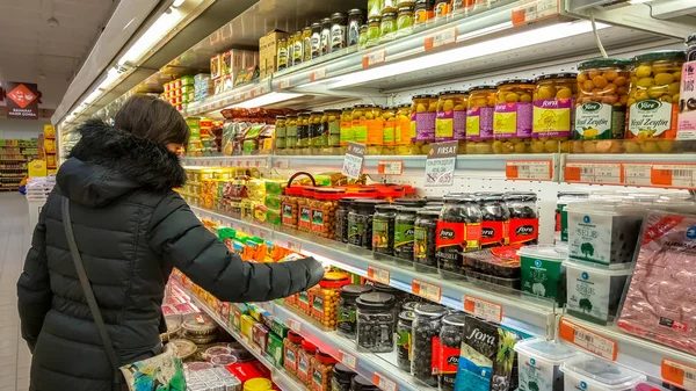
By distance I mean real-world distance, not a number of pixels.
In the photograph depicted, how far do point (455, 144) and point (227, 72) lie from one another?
231 cm

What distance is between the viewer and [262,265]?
1.79 meters

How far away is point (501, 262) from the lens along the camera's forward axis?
140 cm

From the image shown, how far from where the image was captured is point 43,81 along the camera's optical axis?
1741 cm

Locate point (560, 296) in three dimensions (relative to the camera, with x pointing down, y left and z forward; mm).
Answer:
(251, -530, 1261)

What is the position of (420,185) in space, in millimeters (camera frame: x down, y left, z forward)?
(-55, -382, 2666)

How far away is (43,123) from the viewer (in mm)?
24062

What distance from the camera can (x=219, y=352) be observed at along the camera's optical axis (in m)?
3.51

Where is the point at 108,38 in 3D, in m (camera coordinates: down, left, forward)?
(-1.49, 2.28, 4.82)

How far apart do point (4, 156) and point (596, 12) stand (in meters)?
26.5

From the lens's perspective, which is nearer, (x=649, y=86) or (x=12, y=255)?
(x=649, y=86)

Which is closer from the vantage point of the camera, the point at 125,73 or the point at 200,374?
the point at 200,374

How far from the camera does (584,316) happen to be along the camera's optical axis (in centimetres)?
116

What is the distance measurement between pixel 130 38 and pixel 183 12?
1154 millimetres

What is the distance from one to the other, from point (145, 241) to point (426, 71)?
4.50ft

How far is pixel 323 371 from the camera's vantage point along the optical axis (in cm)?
228

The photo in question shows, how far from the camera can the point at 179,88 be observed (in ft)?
14.5

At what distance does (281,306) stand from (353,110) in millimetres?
1087

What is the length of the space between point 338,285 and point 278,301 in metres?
0.45

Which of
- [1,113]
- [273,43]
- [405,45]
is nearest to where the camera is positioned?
[405,45]

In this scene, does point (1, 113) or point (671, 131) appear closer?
point (671, 131)

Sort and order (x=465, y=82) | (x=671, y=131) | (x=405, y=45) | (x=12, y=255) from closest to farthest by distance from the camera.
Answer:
(x=671, y=131) → (x=405, y=45) → (x=465, y=82) → (x=12, y=255)

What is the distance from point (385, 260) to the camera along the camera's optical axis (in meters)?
1.85
